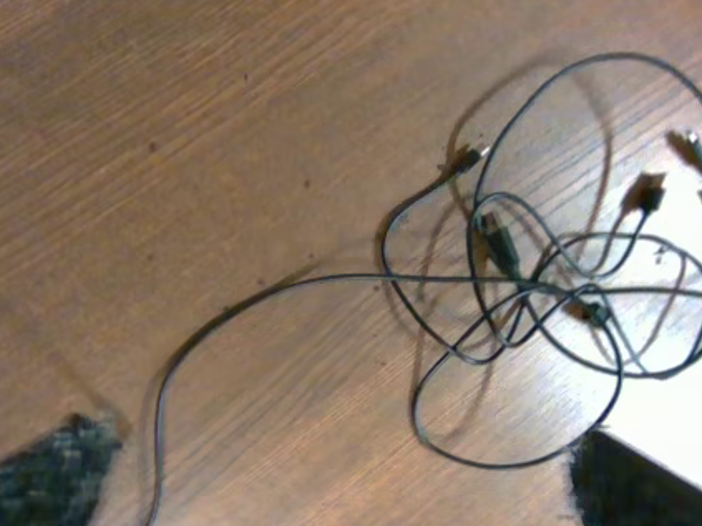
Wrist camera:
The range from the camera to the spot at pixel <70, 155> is 30cm.
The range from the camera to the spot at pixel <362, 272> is 35cm.
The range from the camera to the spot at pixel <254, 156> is 33cm.
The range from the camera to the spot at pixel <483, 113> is 36cm.
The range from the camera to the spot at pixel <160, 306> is 32cm.
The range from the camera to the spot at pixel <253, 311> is 33cm.
